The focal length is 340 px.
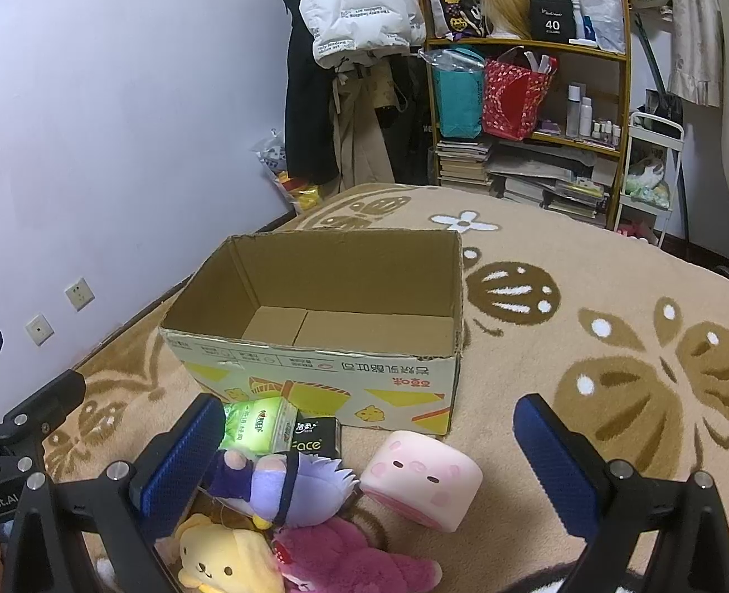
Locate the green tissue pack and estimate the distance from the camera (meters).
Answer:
(257, 424), 0.252 meters

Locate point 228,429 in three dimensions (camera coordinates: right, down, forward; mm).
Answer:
(-117, 113, 262)

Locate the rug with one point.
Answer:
(622, 362)

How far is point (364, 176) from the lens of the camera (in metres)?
1.273

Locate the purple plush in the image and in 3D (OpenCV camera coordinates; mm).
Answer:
(277, 483), at (-52, 111, 180)

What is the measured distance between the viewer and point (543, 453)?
0.079 metres

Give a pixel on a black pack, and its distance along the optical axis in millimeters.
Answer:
[318,438], 262 millimeters

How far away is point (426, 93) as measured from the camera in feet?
3.745

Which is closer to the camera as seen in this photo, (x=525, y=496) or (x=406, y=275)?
(x=525, y=496)

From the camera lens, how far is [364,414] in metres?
0.267

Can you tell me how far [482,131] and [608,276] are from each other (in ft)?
2.776

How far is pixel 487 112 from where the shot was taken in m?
0.935

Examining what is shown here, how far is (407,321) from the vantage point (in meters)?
0.371

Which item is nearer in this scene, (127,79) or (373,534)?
(373,534)

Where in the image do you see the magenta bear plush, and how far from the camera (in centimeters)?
(360, 580), 15.7 centimeters

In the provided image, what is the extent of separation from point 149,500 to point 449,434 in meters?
0.254

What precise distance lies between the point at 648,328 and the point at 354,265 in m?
0.352

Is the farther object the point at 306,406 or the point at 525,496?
the point at 306,406

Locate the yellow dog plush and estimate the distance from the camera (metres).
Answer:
(226, 569), 0.160 metres

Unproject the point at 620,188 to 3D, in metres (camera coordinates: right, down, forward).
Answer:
(0.820, -0.348, 0.843)

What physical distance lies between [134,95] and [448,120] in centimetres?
106.9

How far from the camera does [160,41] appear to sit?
0.760 m

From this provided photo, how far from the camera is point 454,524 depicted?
185mm
